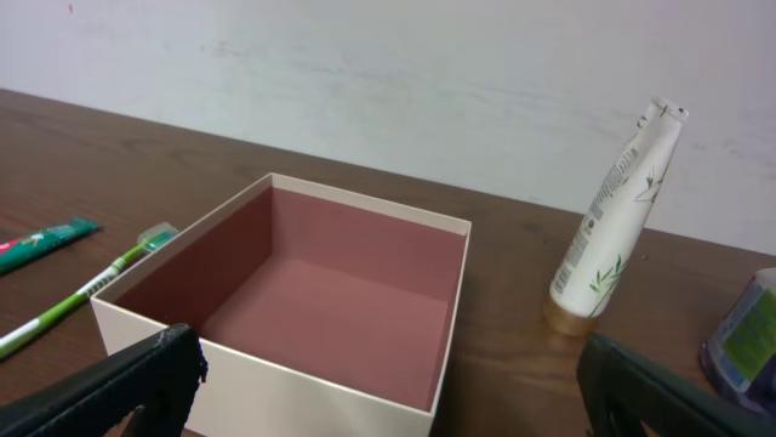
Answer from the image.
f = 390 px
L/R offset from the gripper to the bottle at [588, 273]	16.8 cm to the right
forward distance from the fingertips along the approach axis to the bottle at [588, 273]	20.5 cm
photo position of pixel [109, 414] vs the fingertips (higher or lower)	lower
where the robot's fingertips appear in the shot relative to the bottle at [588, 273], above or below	below
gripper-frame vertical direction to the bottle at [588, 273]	down
